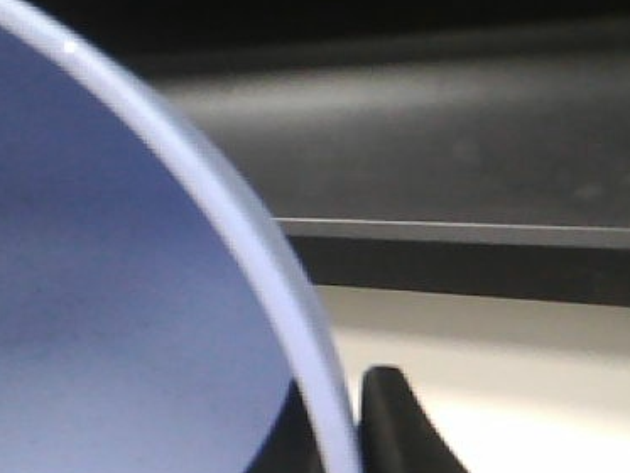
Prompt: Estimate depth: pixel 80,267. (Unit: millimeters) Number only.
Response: 146

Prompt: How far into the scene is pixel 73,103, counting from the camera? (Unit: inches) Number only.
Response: 5.0

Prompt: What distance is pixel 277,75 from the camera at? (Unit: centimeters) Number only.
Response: 35.3

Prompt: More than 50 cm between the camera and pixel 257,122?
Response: No.

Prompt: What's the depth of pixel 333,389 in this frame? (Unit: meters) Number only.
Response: 0.092

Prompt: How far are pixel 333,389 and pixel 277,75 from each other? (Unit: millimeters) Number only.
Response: 275

